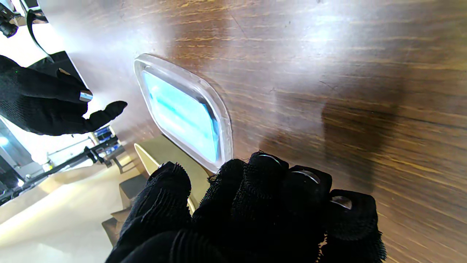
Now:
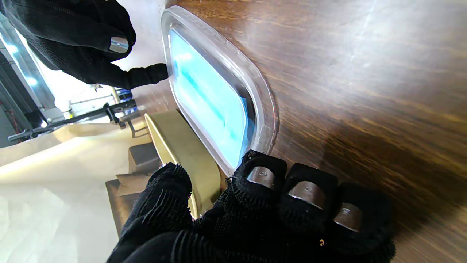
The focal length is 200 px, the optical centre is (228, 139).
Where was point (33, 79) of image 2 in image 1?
[3, 138]
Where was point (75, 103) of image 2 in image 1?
[52, 154]
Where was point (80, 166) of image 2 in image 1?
[72, 213]
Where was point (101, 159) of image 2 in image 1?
[93, 201]
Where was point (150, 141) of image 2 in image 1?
[139, 172]
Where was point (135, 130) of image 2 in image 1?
[122, 165]
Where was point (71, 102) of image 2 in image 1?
[48, 153]
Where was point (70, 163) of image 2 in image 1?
[62, 212]
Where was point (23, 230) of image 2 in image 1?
out of view
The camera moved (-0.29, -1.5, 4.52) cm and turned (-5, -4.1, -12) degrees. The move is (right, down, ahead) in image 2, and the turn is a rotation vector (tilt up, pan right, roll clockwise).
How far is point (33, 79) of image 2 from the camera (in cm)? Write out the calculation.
Same point in image 1: (3, 138)
Lens distortion: too large to triangulate
Estimated depth ≈ 323.5 cm
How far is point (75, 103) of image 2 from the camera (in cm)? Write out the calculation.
Same point in image 1: (52, 154)
Lens distortion: small
Without the rotation = (52, 154) rotated by (5, 4.1, 12) degrees = (78, 103)
Shift in x = 78 - 75 = 3 px, too small to triangulate
Estimated depth ≈ 212.1 cm
